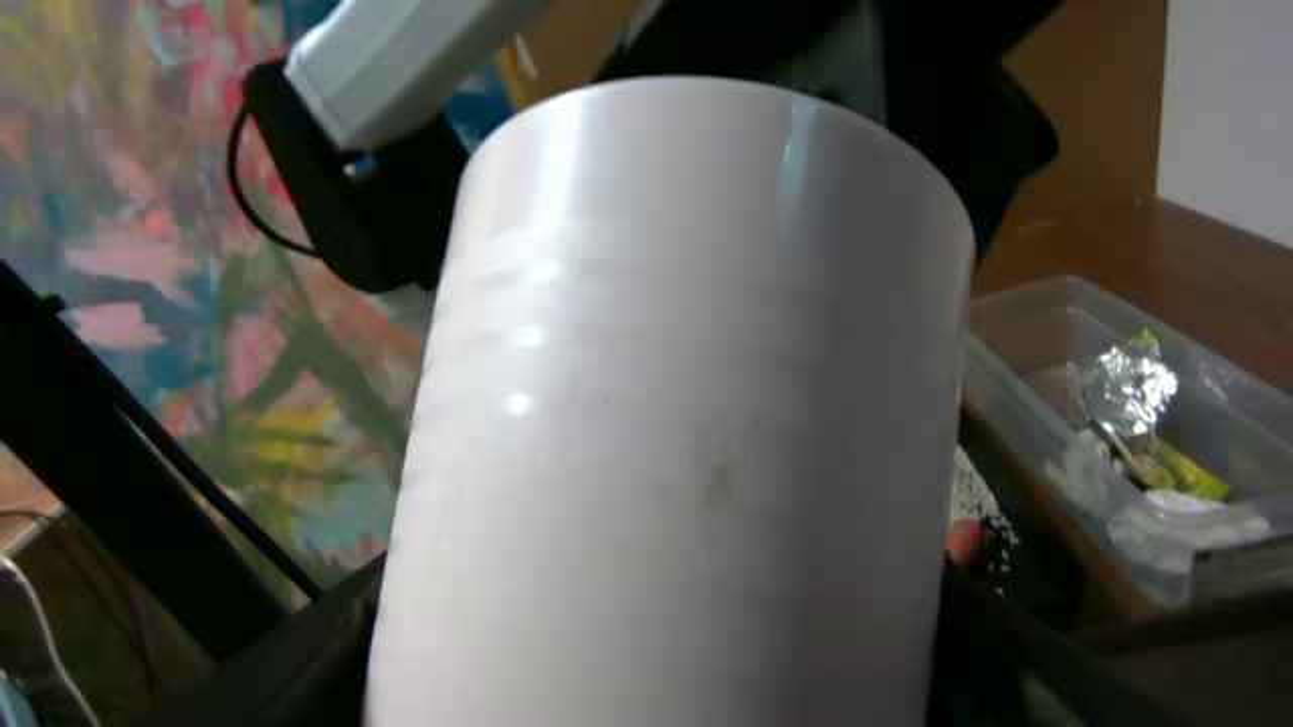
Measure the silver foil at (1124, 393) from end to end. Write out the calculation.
Actual size ≈ 7.3 cm
Endpoints: (1090, 413), (1169, 368)
Size in pixels = √((1169 - 1090)² + (413 - 368)²) = 91 px
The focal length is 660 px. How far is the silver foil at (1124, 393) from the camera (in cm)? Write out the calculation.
Depth = focal length × actual size / size in pixels = 660 × 7.3 / 91 = 52.9 cm
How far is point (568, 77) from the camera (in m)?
0.868
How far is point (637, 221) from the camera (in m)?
0.061
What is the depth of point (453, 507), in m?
0.062
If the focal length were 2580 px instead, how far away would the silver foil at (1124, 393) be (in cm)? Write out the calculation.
Depth = focal length × actual size / size in pixels = 2580 × 7.3 / 91 = 207.0 cm
